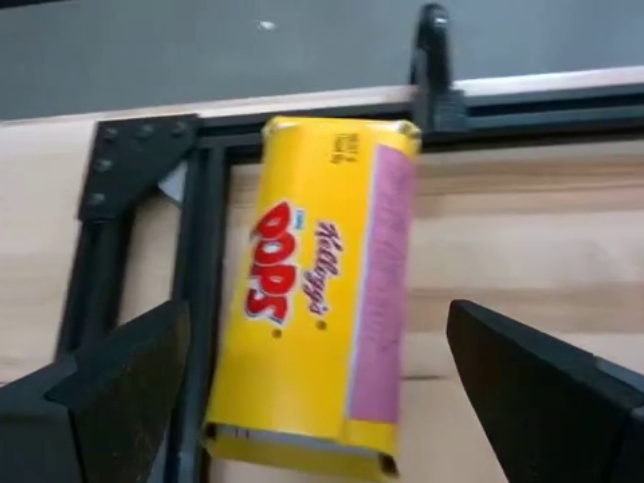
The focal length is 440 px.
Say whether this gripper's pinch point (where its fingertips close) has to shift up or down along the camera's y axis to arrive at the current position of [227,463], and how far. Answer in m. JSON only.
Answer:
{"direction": "down", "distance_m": 0.077}

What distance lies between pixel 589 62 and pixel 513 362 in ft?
4.719

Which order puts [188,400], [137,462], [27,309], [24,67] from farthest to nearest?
[24,67], [27,309], [188,400], [137,462]

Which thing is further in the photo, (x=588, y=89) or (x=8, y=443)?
(x=588, y=89)

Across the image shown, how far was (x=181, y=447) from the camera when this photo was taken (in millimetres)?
175

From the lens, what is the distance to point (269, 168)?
9.3 centimetres

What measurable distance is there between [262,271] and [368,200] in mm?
25

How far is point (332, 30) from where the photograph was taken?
53.60 inches

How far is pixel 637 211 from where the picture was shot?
21.4 cm

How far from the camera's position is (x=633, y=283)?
0.664 ft

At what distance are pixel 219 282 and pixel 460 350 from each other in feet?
0.444

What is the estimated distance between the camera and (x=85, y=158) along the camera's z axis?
25.2cm

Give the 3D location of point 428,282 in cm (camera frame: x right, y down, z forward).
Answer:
(5.0, 1.9, 21.0)

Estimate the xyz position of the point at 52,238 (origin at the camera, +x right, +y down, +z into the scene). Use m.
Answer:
(-0.152, -0.002, 0.232)

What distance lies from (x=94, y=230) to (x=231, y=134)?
0.087 m

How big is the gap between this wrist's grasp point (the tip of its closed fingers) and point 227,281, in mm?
116

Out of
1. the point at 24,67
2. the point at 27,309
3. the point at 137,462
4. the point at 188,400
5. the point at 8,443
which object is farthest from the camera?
the point at 24,67

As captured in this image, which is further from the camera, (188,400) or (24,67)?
(24,67)

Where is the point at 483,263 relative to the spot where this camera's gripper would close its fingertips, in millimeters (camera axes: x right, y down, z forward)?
(75, -10, 101)

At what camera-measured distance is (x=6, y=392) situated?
56 millimetres

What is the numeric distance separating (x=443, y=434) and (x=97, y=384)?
16.2 cm

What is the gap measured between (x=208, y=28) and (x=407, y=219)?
156.2 cm

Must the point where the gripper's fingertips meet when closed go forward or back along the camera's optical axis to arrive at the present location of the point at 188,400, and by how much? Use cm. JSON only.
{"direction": "forward", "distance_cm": 7.2}

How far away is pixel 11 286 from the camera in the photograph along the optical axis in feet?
0.725

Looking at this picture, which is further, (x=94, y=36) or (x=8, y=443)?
(x=94, y=36)

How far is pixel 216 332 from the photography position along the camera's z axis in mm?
200

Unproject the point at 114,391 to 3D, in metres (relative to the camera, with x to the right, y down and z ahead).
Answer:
(-0.033, 0.024, 0.066)
